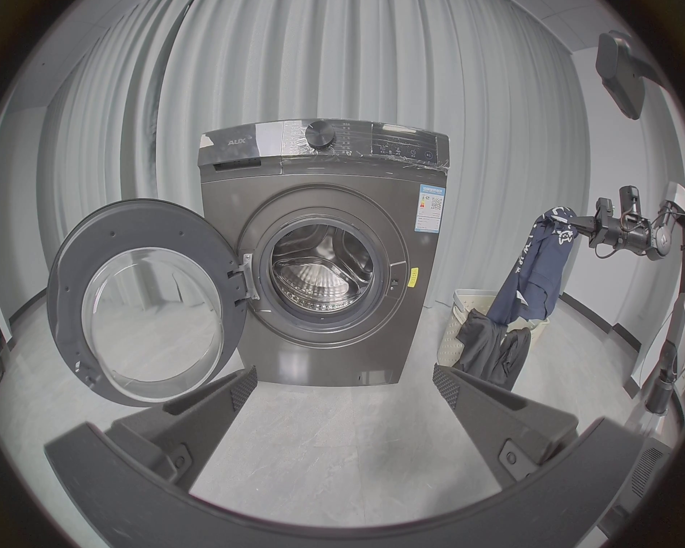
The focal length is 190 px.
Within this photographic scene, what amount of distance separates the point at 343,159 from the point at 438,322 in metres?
1.069

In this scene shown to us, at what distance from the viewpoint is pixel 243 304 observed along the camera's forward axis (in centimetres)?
44.2

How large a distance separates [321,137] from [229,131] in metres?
0.218

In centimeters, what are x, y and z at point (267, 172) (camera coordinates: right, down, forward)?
(-16.3, -22.2, 36.1)

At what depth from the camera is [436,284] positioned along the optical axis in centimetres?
112.6

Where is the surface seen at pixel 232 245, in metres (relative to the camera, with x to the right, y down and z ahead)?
(-0.277, -0.073, 0.430)

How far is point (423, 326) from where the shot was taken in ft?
3.373

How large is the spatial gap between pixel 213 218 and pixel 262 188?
0.153m

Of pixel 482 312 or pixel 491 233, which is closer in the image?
pixel 482 312

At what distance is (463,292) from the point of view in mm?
706

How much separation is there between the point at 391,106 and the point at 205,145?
873 mm

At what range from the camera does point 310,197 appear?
1.309ft

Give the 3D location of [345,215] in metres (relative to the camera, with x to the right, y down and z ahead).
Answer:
(0.007, -0.133, 0.420)

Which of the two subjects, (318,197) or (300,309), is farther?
(300,309)

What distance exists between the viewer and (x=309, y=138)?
323 mm

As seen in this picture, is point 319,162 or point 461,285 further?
point 461,285

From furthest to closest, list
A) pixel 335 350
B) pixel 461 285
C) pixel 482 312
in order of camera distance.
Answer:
pixel 461 285, pixel 482 312, pixel 335 350

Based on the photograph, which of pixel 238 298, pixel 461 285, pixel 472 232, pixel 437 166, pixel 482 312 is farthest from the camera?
pixel 461 285

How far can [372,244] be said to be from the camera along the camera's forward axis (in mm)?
444

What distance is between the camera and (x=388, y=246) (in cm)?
44.9

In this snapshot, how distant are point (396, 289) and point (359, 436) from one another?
1.621 ft

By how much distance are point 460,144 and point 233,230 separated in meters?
1.132

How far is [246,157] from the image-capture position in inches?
13.22
